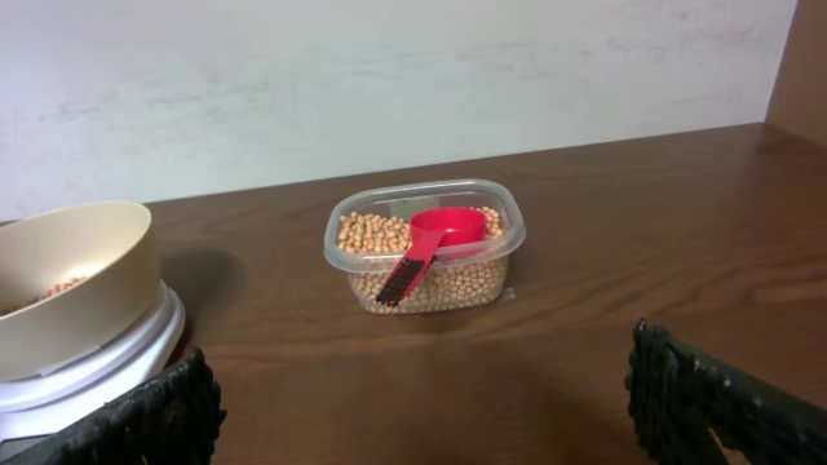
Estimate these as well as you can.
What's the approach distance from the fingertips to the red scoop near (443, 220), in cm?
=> Roughly 27.3 centimeters ahead of the tips.
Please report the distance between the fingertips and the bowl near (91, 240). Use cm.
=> I'd put it at 40.4 centimeters.
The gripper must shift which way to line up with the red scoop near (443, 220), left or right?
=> right
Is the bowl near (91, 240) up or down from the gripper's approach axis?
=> In the gripper's own frame, the vertical direction toward the bowl near (91, 240) is down.
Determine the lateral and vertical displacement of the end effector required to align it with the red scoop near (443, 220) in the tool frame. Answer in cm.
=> Shift 2.9 centimeters to the right and 7.6 centimeters down.
